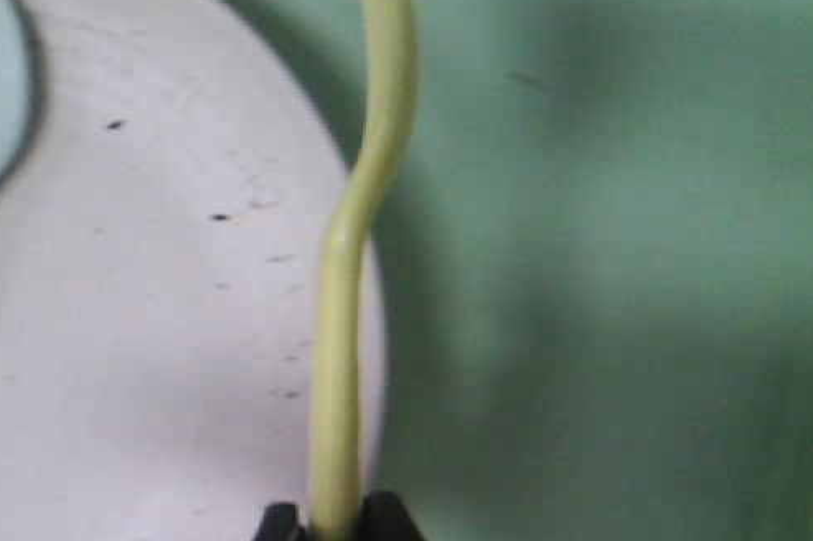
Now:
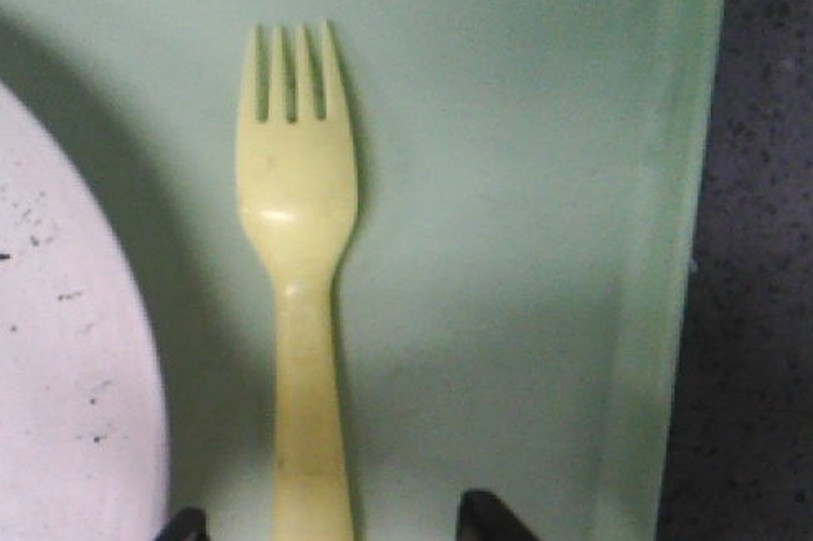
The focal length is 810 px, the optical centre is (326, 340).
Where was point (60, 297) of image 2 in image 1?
[271, 259]
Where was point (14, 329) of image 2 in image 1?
[221, 286]
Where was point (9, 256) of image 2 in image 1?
[227, 217]
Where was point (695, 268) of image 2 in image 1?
out of view
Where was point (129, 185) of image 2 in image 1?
hidden
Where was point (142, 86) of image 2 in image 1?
[365, 72]
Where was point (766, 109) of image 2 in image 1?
out of view
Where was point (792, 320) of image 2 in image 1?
out of view
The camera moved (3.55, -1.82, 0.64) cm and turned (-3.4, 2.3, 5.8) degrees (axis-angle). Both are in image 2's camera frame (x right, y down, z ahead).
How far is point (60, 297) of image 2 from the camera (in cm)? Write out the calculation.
Same point in image 1: (271, 259)
Lens distortion: small
With the camera's turn undone = (271, 259) rotated by (3.4, -2.3, -5.8) degrees = (227, 218)
Parallax in x = 227 - 60 = 167 px
Pixels from centre = 227 - 326 = -99 px
Depth = (focal length × move right - pixels from centre × move ahead) / parallax = (810 × 3.55 - (-99) × 0.64) / 167 = (2875.5 - (-63.36)) / 167 = 2938.86 / 167 = 17.6 cm
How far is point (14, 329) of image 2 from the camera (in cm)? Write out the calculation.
Same point in image 1: (221, 286)
Lens distortion: small
With the camera's turn undone = (221, 286) rotated by (3.4, -2.3, -5.8) degrees = (180, 250)
Parallax in x = 180 - 14 = 166 px
Pixels from centre = 180 - 326 = -146 px
Depth = (focal length × move right - pixels from centre × move ahead) / parallax = (810 × 3.55 - (-146) × 0.64) / 166 = (2875.5 - (-93.44)) / 166 = 2968.94 / 166 = 17.9 cm
